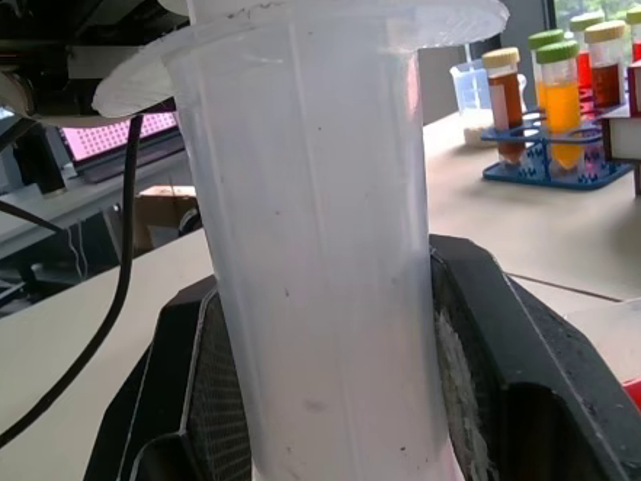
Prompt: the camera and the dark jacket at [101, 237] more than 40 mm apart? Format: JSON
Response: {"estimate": null}

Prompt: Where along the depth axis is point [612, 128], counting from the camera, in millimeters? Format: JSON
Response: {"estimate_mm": 496}

